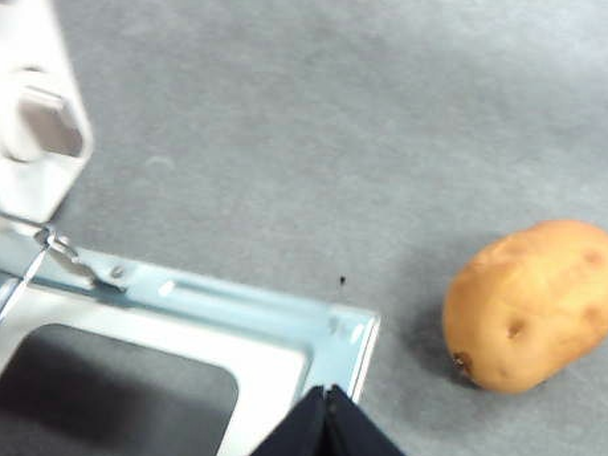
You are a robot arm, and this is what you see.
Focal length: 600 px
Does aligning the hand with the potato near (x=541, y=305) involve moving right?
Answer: Yes
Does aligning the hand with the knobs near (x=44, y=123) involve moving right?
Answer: No
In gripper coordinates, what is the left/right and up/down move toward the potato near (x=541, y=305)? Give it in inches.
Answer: Right by 3.4 inches, down by 0.9 inches
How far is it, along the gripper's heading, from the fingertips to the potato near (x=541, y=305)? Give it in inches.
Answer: About 4.7 inches
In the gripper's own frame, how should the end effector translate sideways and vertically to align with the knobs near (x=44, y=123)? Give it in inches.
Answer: Left by 4.4 inches, up by 1.8 inches
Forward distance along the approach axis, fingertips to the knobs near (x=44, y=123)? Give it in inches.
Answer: About 5.5 inches
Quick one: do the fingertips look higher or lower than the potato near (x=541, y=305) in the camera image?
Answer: Lower
